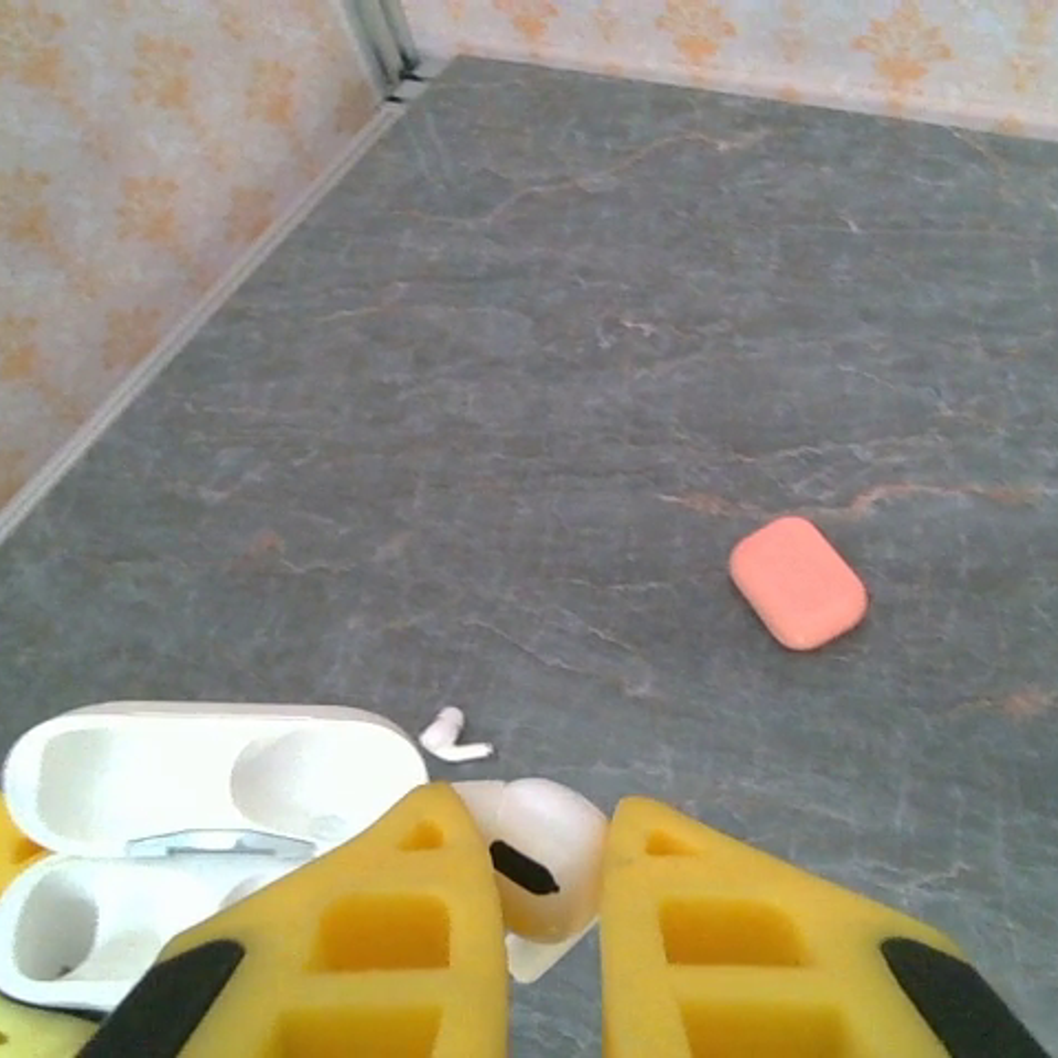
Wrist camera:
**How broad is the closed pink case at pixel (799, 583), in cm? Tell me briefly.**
Width-wise, the closed pink case at pixel (799, 583) comes in at 4.6 cm.

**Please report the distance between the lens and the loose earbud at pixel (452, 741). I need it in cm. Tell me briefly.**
The loose earbud at pixel (452, 741) has a depth from the camera of 38.8 cm.

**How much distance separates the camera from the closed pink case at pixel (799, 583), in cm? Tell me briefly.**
The camera sees the closed pink case at pixel (799, 583) at a depth of 37.7 cm.

